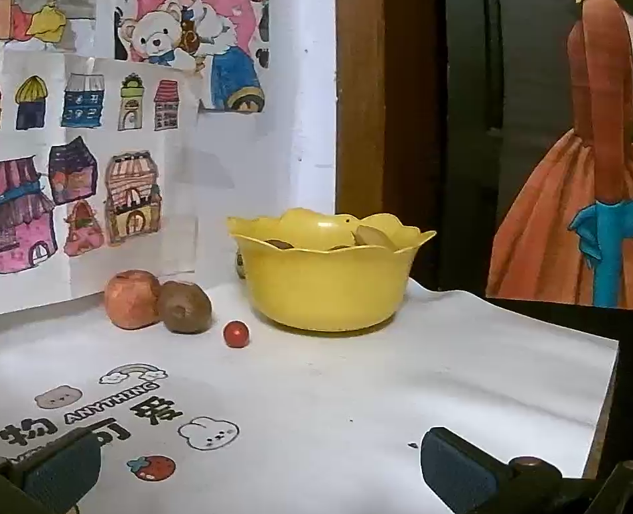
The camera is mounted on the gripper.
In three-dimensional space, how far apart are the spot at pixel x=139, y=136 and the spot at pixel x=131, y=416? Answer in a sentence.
The spot at pixel x=139, y=136 and the spot at pixel x=131, y=416 are 336mm apart.
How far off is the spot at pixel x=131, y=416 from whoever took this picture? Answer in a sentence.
The depth at the spot at pixel x=131, y=416 is 337mm.
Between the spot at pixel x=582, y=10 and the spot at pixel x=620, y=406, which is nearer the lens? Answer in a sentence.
From the camera's viewpoint, the closer of the spot at pixel x=620, y=406 and the spot at pixel x=582, y=10 is the spot at pixel x=582, y=10.
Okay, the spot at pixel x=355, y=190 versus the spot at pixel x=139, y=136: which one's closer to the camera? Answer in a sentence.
The spot at pixel x=355, y=190 and the spot at pixel x=139, y=136 differ in depth, and the closer of them is the spot at pixel x=139, y=136.
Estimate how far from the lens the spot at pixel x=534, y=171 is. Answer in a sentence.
The spot at pixel x=534, y=171 has a depth from the camera of 889mm.
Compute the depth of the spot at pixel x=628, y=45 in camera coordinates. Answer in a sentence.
The spot at pixel x=628, y=45 appears at a camera distance of 810mm.
